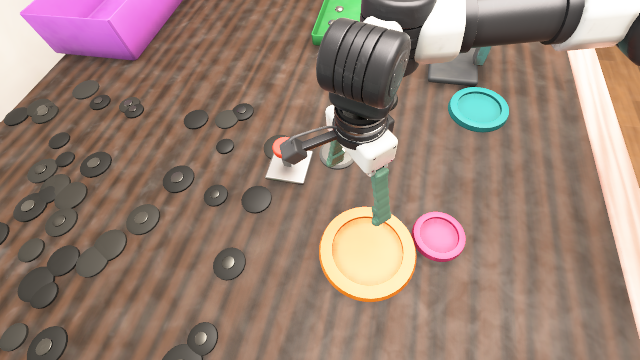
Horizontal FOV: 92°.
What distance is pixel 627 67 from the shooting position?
1773mm

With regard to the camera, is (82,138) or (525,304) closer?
(525,304)

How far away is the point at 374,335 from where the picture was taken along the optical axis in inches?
20.02

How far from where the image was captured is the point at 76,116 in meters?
0.828

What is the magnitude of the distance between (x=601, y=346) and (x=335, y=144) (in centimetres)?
51.5

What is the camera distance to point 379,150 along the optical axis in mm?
364

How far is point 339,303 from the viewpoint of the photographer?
538mm

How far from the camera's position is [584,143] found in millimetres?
664

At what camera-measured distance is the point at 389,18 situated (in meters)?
0.308

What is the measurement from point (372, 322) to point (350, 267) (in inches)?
3.79

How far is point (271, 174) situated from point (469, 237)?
1.359 ft

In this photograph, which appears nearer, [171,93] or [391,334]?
[391,334]

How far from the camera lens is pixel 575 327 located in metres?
0.492

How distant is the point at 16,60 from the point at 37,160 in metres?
1.448

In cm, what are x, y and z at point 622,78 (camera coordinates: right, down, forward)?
(169.4, -56.8, 173.4)

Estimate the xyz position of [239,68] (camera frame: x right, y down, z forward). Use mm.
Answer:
(-228, -316, 876)

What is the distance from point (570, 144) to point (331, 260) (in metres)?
0.572

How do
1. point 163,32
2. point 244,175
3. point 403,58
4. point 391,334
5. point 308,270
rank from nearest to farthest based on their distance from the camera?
point 403,58, point 391,334, point 308,270, point 244,175, point 163,32

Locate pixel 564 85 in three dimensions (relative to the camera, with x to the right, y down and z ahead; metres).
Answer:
(0.593, -0.229, 0.751)

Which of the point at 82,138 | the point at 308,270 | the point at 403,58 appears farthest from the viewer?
the point at 82,138

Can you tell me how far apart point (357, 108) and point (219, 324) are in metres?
0.439

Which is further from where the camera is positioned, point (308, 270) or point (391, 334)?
point (308, 270)

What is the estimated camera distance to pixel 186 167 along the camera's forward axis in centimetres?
70.6
